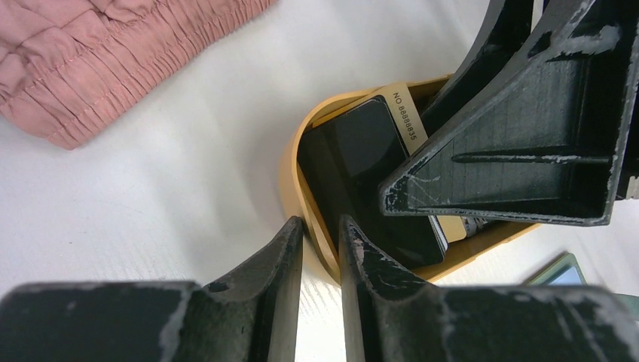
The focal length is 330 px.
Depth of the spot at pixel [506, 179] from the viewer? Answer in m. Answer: 0.127 m.
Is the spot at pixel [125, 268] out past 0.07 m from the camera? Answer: Yes.
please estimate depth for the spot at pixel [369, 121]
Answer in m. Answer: 0.164 m.
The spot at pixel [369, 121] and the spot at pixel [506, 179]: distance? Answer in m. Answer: 0.068 m.
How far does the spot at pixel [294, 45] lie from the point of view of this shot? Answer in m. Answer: 0.203 m.
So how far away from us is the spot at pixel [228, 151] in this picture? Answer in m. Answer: 0.178 m.
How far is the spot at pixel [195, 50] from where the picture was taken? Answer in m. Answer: 0.175 m.
